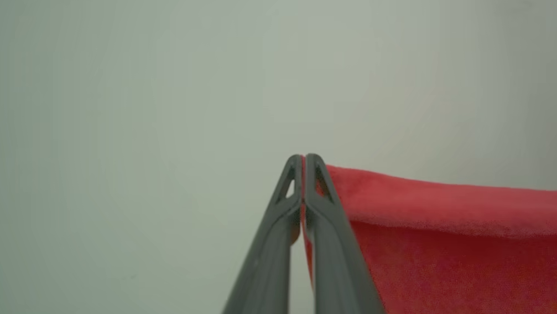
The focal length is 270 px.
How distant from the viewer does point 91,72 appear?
0.420m

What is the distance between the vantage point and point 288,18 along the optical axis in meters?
0.480

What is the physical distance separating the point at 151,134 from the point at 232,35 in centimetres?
21.3

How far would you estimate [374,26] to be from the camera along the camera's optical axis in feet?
1.639

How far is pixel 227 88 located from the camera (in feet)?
1.519

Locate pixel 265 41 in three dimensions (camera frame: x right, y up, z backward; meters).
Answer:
(-0.025, 0.207, -0.473)

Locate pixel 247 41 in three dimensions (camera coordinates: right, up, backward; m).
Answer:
(-0.056, 0.202, -0.466)

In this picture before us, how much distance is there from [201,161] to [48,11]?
1.072 feet

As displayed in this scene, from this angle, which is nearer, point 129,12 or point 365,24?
point 129,12

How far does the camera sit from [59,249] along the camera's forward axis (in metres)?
0.414

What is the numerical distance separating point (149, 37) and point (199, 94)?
120 mm

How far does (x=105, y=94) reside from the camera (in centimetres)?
42.5

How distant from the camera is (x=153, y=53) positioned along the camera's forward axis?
0.438m

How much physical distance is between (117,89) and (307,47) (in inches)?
12.76

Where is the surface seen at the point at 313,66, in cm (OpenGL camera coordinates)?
(6.4, 16.7, -49.0)

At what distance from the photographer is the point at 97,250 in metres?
0.427

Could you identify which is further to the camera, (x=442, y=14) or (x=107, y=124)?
(x=442, y=14)

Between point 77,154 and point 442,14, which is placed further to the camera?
point 442,14

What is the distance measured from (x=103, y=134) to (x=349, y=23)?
0.466 metres

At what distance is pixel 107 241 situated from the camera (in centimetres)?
43.0

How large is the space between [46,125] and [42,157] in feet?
0.151
